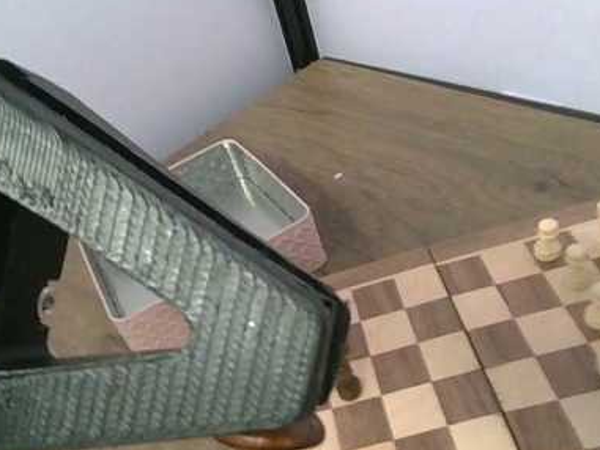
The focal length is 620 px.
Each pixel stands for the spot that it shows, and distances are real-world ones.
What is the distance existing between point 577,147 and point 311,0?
41.3 cm

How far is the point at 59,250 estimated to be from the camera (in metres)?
0.114

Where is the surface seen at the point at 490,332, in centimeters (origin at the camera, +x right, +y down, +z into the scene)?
(11.3, 6.5, 37.0)

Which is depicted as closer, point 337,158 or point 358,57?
point 337,158

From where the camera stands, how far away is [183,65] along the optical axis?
765mm

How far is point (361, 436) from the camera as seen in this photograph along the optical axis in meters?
0.336

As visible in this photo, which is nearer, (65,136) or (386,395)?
(65,136)

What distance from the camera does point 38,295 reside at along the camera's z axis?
0.111m

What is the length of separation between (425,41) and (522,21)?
12.5 cm

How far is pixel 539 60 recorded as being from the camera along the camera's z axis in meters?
0.599

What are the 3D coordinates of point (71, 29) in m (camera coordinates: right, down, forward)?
(-0.246, -0.210, 0.664)

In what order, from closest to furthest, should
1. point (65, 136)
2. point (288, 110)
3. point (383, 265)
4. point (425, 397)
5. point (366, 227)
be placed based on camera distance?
1. point (65, 136)
2. point (425, 397)
3. point (383, 265)
4. point (366, 227)
5. point (288, 110)

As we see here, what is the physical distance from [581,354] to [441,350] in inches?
2.95

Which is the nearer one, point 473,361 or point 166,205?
point 166,205

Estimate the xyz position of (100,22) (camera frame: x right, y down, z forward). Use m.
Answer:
(-0.221, -0.222, 0.683)

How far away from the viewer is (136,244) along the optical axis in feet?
0.228

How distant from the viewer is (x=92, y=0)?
670mm

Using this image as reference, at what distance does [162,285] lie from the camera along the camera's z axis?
0.069m

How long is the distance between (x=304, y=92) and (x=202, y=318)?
697mm

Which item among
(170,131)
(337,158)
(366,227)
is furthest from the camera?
(170,131)

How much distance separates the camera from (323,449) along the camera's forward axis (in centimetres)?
33.6

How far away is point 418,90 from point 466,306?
34.2cm
